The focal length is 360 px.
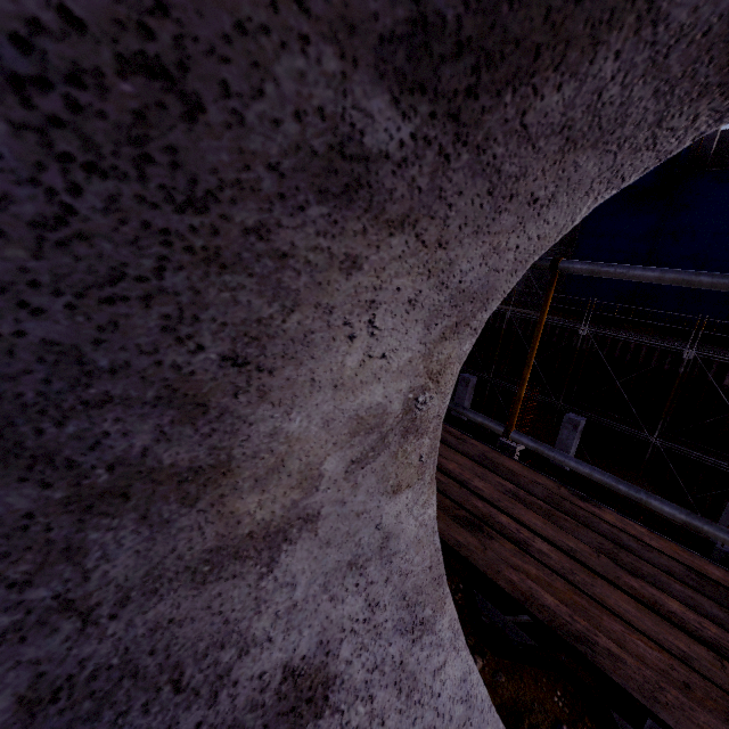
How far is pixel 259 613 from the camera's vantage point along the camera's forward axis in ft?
2.11

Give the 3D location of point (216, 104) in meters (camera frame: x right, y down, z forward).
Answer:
(-0.11, -0.20, 0.28)

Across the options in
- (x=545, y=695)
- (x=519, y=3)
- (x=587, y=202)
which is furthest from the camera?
(x=545, y=695)

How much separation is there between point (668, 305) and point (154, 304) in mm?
24529

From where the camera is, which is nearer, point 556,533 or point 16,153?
point 16,153

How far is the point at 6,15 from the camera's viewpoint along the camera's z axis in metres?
0.21

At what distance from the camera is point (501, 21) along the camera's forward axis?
302 mm

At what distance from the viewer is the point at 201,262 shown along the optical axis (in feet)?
1.26

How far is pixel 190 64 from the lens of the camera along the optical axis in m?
0.26

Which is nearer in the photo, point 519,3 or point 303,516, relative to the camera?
point 519,3

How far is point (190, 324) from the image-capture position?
0.43 m

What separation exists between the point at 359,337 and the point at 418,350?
0.17m

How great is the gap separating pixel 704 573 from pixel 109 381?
2955 mm

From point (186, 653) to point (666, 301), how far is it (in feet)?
80.4

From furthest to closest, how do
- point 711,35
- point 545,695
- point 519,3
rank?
point 545,695
point 711,35
point 519,3

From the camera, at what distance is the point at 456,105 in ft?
1.20

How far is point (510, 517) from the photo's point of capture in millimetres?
2264

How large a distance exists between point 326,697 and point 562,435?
52.6 feet

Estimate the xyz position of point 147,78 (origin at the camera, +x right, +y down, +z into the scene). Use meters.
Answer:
(-0.15, -0.20, 0.25)

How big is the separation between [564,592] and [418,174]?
208 centimetres

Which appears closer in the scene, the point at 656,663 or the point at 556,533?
the point at 656,663

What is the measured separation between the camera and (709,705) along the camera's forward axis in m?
1.34

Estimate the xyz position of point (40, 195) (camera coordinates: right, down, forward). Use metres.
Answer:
(-0.25, -0.13, 0.28)
